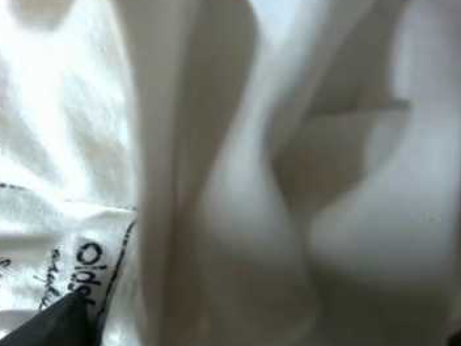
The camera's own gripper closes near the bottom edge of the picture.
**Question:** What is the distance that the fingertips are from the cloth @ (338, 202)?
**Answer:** 3.8 cm

